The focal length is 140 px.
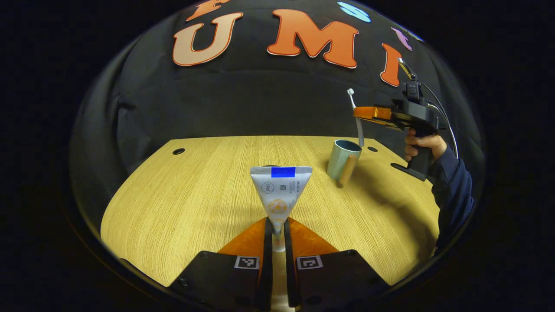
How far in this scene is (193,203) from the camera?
28.1cm

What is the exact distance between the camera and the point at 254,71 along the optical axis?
504 millimetres

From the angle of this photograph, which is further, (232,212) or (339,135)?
(339,135)

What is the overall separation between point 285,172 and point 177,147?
71.4 centimetres

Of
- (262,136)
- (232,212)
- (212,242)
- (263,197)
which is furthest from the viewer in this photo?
(262,136)

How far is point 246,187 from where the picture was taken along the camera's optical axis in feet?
1.17

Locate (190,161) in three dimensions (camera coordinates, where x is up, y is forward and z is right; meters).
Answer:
(-0.018, 0.456, -0.338)

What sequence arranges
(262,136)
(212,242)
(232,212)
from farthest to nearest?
1. (262,136)
2. (232,212)
3. (212,242)

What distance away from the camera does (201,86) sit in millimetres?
512

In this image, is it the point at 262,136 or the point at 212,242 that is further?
the point at 262,136

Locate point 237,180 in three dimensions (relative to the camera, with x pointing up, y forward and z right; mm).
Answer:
(-75, 380, -115)

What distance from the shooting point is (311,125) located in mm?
722

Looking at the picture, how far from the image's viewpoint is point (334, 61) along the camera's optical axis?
1.515 ft

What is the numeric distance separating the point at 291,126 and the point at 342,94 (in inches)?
13.73

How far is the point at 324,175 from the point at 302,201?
141mm

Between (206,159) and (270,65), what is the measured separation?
0.54 m

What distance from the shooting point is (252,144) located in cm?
61.0

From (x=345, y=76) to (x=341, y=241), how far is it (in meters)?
0.76

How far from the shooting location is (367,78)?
502 mm

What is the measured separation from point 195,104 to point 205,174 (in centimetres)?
45.6

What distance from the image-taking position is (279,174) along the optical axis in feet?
0.32

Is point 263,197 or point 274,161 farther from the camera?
point 274,161

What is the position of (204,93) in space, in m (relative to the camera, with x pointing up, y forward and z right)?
(0.356, 0.541, -0.362)
